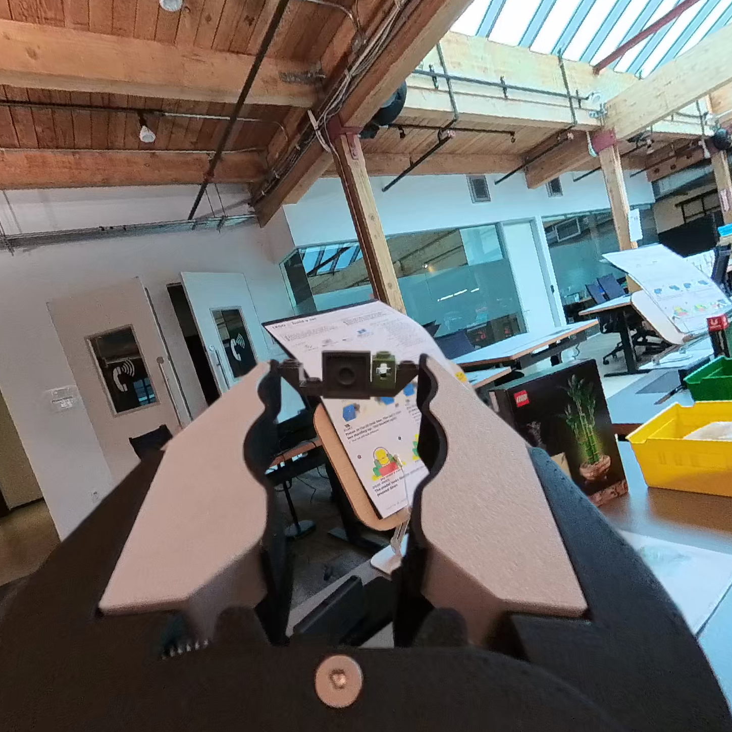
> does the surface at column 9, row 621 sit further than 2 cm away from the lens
Yes
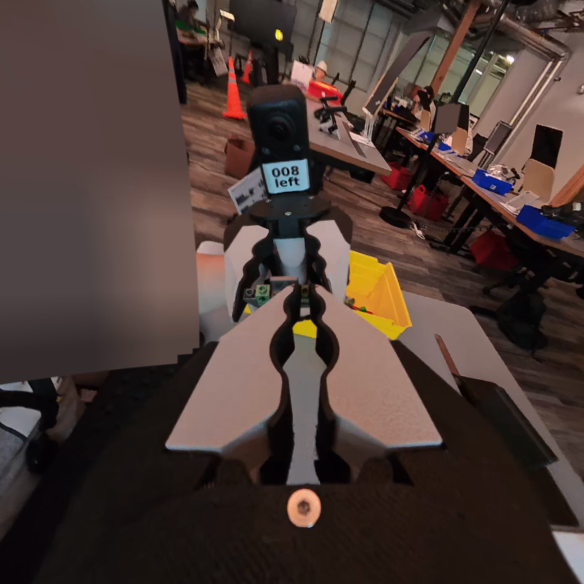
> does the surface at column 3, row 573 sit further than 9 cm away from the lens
Yes
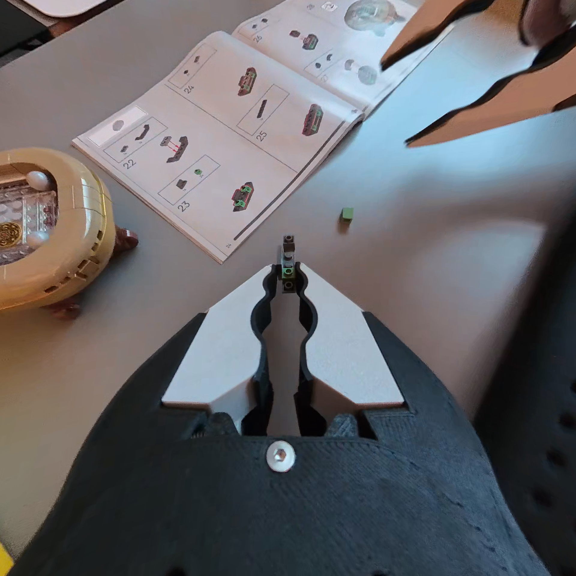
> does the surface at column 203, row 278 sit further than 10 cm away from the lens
Yes
